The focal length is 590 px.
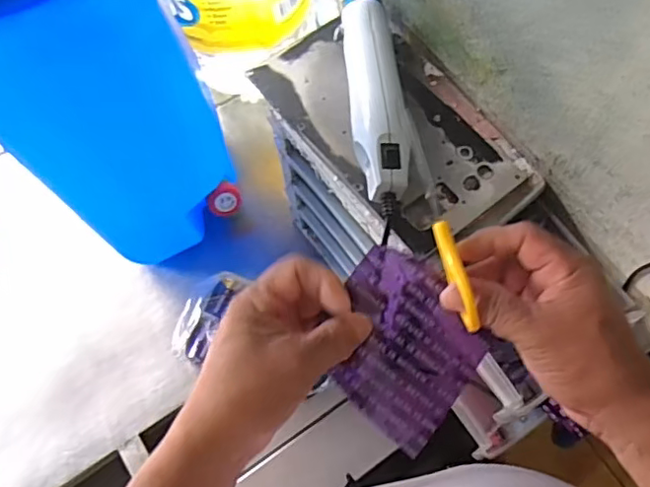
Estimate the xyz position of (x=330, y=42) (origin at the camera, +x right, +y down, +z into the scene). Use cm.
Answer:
(0.7, -18.7, 55.2)

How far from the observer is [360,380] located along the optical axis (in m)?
0.366

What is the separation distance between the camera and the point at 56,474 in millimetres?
664

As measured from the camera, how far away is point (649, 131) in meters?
0.355

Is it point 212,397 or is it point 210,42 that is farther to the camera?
point 210,42

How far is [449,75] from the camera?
531 millimetres

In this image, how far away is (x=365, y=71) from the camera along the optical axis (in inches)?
19.28

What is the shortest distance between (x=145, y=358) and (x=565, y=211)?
481 mm

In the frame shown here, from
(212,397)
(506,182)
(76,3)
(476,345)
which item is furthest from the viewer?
(506,182)

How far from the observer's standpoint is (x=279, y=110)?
0.526 meters

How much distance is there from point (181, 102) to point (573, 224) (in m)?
0.371

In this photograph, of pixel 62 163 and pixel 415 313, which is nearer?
pixel 415 313

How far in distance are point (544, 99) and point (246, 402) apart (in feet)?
0.998

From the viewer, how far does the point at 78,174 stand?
1.830ft

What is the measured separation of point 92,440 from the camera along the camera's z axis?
0.678m

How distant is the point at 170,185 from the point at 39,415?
29.8cm

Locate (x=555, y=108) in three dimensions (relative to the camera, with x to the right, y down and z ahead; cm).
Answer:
(17.3, -10.1, 42.4)

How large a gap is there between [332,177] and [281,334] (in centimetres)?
19.7

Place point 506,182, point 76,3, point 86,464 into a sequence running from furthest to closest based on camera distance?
point 86,464 > point 506,182 > point 76,3

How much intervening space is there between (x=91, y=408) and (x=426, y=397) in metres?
0.465

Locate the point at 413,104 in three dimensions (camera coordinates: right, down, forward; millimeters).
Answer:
(80, -123, 519)

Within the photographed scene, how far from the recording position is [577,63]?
379 millimetres

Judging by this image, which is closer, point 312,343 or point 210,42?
point 312,343
